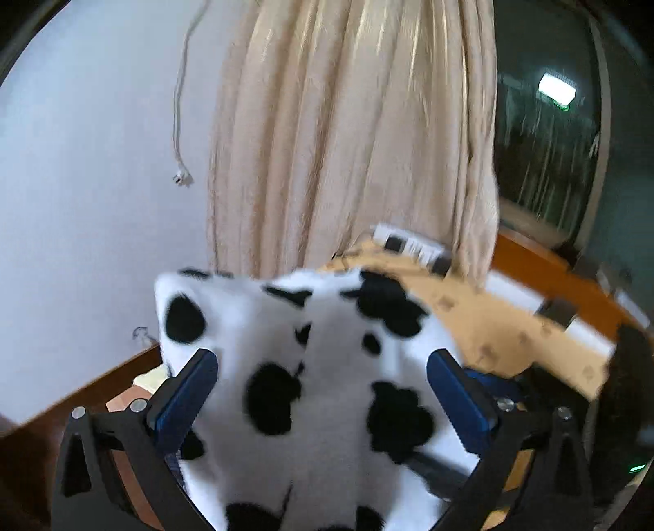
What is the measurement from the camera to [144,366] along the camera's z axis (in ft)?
3.029

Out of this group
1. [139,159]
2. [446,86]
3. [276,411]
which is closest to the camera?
[276,411]

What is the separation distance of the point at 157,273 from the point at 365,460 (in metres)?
1.004

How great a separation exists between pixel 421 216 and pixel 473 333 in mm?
349

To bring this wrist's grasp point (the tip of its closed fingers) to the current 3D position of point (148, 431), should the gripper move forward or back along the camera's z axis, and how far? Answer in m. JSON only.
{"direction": "back", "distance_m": 0.076}

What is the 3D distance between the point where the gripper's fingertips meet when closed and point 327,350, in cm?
4.7

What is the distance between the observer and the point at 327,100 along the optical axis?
0.579 m

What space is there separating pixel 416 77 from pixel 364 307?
65.4 cm

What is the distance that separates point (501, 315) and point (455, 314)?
0.520ft

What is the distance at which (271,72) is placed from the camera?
1.914ft

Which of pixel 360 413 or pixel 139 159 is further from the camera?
pixel 139 159

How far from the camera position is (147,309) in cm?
86.1

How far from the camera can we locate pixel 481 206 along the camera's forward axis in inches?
20.25

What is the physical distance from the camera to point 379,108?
547 millimetres

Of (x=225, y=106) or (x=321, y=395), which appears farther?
(x=225, y=106)

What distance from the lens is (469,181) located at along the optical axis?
0.493 metres

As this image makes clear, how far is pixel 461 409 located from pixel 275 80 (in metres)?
0.887

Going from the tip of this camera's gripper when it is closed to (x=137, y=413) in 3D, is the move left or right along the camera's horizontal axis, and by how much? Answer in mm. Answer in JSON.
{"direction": "left", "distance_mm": 62}

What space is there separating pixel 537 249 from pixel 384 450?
690 millimetres

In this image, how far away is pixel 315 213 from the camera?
28.75 inches

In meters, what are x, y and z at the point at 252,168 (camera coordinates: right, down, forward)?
(-0.234, -0.358, 0.750)

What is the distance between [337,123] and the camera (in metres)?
0.582

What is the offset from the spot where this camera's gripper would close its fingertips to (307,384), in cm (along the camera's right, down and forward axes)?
(-1.0, 3.4, 2.1)

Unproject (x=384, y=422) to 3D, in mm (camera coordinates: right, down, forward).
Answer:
(39, 93, 139)

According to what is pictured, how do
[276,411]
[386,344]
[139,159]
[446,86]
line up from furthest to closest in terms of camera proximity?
1. [139,159]
2. [446,86]
3. [386,344]
4. [276,411]

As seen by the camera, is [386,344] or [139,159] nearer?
[386,344]

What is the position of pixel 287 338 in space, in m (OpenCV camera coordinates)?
(-0.025, 0.043, 0.170)
